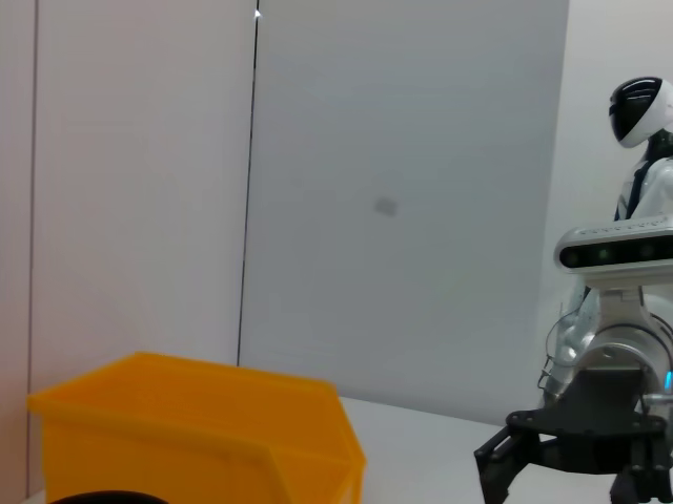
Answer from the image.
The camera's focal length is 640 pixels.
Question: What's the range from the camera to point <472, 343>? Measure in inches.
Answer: 32.6 inches

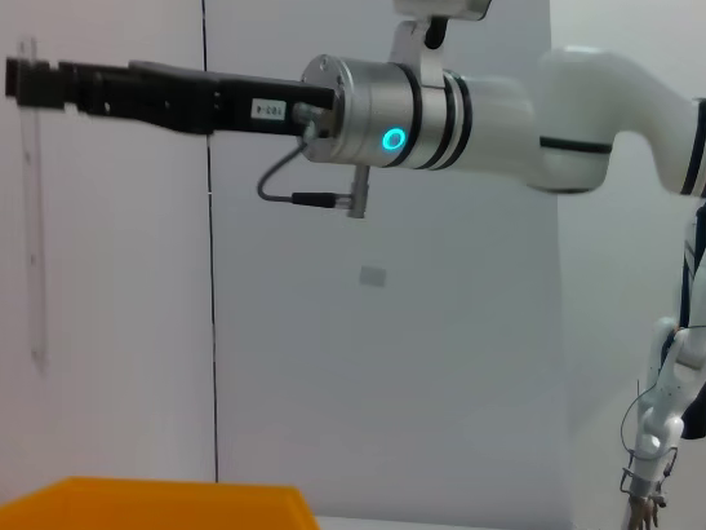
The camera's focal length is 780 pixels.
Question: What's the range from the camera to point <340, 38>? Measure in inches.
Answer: 34.8 inches

